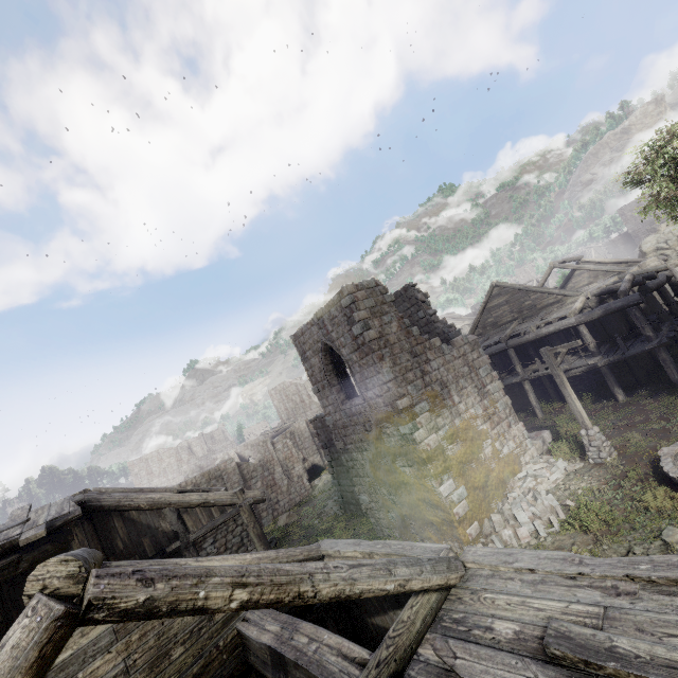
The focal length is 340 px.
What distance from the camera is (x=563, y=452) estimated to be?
49.6 ft

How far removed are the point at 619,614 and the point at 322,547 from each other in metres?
6.68

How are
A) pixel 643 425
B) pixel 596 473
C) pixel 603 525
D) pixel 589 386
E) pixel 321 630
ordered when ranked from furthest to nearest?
pixel 589 386
pixel 643 425
pixel 596 473
pixel 603 525
pixel 321 630

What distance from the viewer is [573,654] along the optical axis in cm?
340

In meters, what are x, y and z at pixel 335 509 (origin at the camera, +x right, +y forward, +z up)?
(-0.25, 22.75, -11.41)

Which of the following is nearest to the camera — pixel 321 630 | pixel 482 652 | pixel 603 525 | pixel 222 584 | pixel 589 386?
pixel 222 584

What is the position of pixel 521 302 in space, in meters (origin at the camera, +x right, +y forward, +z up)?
(12.22, 22.67, 2.44)

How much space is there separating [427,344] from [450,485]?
216 inches

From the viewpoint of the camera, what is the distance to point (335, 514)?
2250cm

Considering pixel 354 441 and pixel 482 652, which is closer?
pixel 482 652

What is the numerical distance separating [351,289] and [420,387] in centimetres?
470

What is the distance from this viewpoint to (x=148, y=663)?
6.32 meters

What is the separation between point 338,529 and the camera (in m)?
18.7

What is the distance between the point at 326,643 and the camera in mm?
5309

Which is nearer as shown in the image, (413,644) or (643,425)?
(413,644)

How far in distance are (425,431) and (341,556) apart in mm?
5817

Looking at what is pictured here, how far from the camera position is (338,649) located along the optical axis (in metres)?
5.06

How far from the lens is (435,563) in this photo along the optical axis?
17.3ft

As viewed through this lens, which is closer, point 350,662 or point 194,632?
point 350,662

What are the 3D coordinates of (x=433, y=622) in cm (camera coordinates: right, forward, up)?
(135, 483, -404)

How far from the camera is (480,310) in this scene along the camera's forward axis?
2509 cm

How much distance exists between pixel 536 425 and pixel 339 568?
1977cm

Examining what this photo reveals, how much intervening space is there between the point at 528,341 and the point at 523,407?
5864 mm
